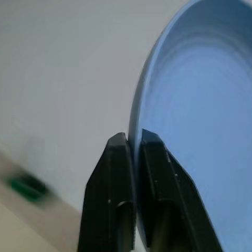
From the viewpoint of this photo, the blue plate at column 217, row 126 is 15.2 centimeters away.
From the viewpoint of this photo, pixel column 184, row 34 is 12.3 centimeters away.
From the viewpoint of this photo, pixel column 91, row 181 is 6.6 centimeters away.
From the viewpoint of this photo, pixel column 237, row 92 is 16.8 centimeters away.
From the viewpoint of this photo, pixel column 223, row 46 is 15.2 centimeters away.
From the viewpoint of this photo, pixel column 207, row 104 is 14.6 centimeters away.
